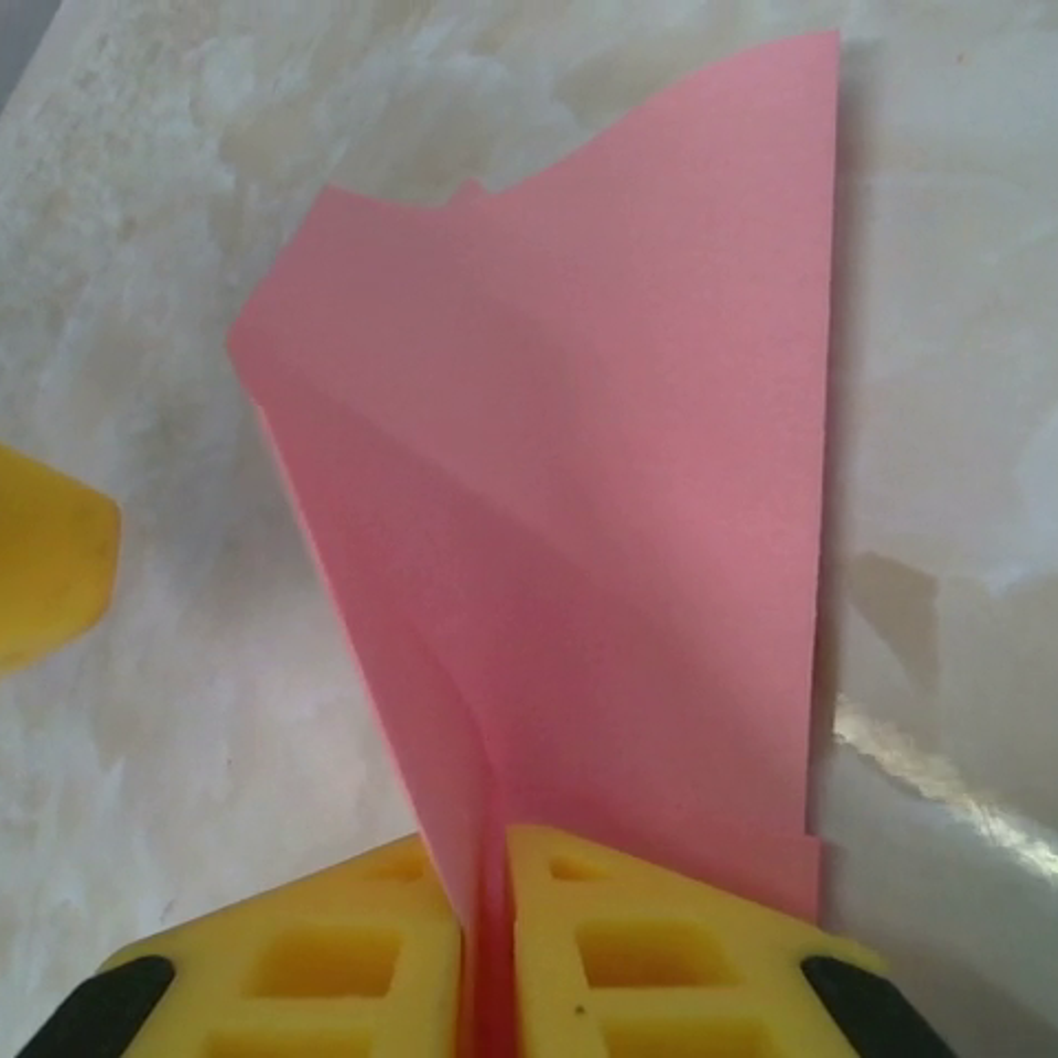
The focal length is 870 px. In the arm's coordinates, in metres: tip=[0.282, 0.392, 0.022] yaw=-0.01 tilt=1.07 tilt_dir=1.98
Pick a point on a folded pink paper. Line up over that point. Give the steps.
Folded pink paper: at (598, 486)
Going straight down, the gripper lands at: (552, 874)
Offset right in the image ≈ 0.012 m
Offset up in the image ≈ 0.047 m
Image right, in the arm's axes = (cos(yaw), sin(yaw)) = (cos(-0.01), sin(-0.01)) = (1.000, -0.010)
Image up, in the arm's axes = (-sin(yaw), cos(yaw)) = (0.010, 1.000)
Move = offset right × image right + offset up × image up = 0.012 × (1.000, -0.010) + 0.047 × (0.010, 1.000) = (0.012, 0.047) m
Goal = tip + move = (0.282, 0.392) + (0.012, 0.047) = (0.294, 0.439) m
Distance to move = √(0.012² + 0.047²) = 0.049 m
Already lined up (within 0.02 m)? 0.049 ≥ 0.02, so no
